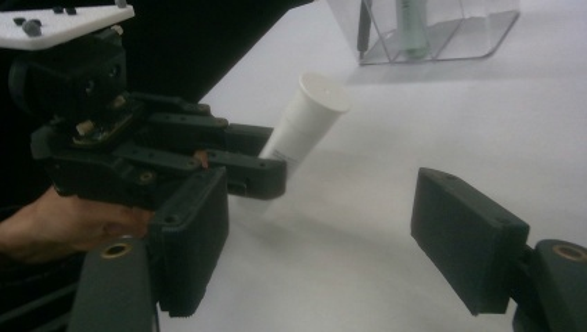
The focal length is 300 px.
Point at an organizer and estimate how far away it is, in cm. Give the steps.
Pixel: (400, 31)
Endpoints: (344, 32), (507, 32)
Span in pixels = 507 - 344 = 163 px
Physical span ≈ 13.0 cm
Distance = focal length · physical span / span in pixels = 300 · 13.0 / 163 = 23.9 cm
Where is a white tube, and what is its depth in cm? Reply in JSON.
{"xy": [320, 101], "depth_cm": 12.9}
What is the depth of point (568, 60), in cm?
18.3
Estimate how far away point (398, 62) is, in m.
0.28
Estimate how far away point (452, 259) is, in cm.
8.1
